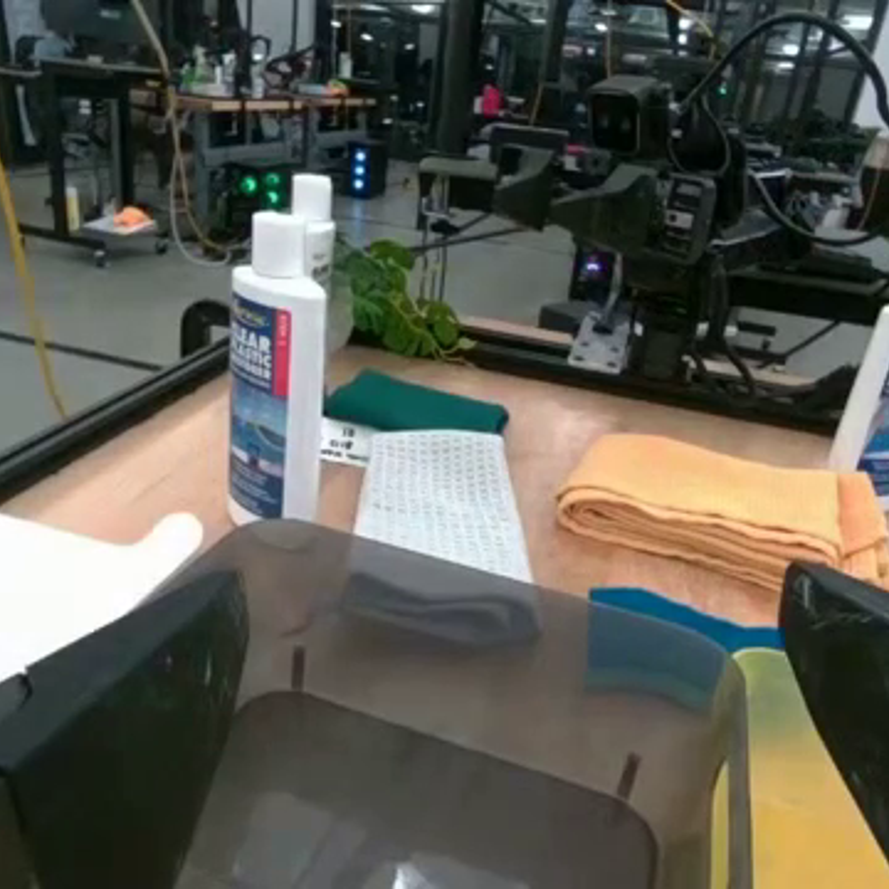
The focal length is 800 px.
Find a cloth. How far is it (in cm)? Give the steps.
Pixel: (667, 497)
Opposite edges: (566, 485), (886, 545)
Size in the image = √((886 - 566)² + (545 - 485)²) = 326 px
True size ≈ 19.2 cm
Distance from the camera = focal length · true size / size in the image = 800 · 19.2 / 326 = 47.1 cm
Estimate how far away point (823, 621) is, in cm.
9.7
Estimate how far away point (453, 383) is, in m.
0.73
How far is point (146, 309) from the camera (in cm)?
365.2
